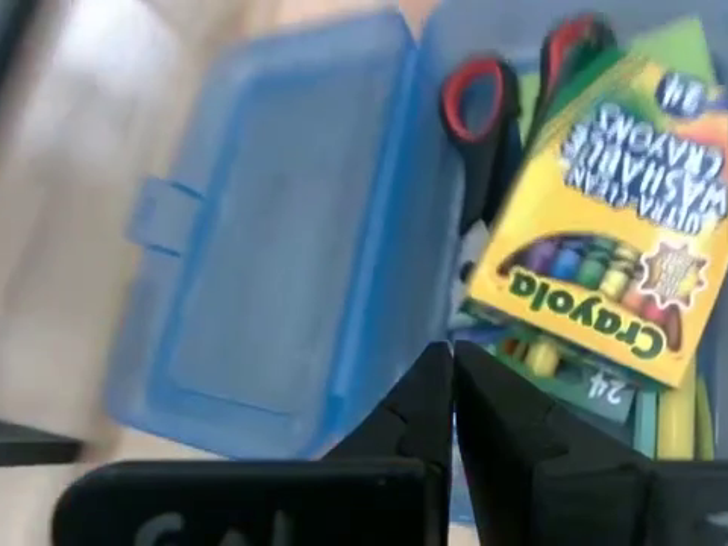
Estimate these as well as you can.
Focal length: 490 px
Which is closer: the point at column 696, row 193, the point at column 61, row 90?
It looks like the point at column 696, row 193 is nearer.
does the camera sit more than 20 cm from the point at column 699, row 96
No.
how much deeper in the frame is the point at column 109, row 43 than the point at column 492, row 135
The point at column 109, row 43 is 17.4 cm farther back.
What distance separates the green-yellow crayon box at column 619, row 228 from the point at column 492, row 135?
Estimated: 8.5 cm.
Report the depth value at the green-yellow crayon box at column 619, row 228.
14.2 cm.
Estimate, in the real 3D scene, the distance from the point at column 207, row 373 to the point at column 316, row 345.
Straight line: 6.3 cm.
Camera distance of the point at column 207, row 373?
It's roughly 25.8 cm from the lens.
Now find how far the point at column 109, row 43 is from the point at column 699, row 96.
It comes to 39.7 cm.
